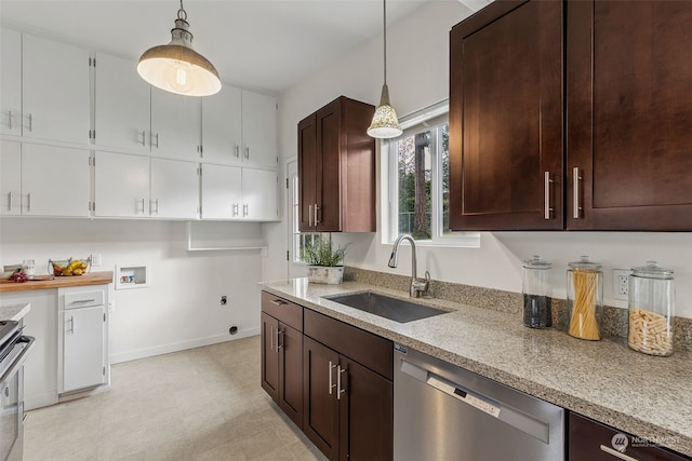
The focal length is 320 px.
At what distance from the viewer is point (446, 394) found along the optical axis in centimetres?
115

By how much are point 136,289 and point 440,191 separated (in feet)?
10.4

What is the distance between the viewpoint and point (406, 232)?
2.40 meters

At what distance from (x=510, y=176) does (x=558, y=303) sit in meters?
0.64

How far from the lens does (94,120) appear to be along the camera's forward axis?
9.34ft

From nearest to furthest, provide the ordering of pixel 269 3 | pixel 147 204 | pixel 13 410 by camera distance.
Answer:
pixel 13 410 < pixel 269 3 < pixel 147 204

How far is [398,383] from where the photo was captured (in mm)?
1328

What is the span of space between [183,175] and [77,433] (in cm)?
223

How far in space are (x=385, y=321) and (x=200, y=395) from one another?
1945 millimetres

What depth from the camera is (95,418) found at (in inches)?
90.1

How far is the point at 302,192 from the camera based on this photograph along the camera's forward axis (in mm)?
2781

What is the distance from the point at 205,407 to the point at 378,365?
1713mm

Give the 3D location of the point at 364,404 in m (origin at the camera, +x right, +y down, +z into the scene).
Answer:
(0.09, 0.81, 1.50)

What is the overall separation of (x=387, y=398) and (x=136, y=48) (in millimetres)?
3407

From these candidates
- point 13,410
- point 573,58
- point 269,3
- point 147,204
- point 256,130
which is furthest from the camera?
point 256,130

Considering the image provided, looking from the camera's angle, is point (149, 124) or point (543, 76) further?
point (149, 124)

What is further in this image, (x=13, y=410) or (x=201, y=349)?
(x=201, y=349)

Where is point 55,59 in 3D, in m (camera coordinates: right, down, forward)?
(-2.40, -1.42, 2.68)

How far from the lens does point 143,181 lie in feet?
10.1

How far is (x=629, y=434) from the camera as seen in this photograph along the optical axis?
0.75 metres

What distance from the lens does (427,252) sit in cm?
210

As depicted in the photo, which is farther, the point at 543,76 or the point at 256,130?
the point at 256,130

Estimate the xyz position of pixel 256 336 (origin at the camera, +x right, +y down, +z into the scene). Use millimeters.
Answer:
(-1113, 1322, 4043)
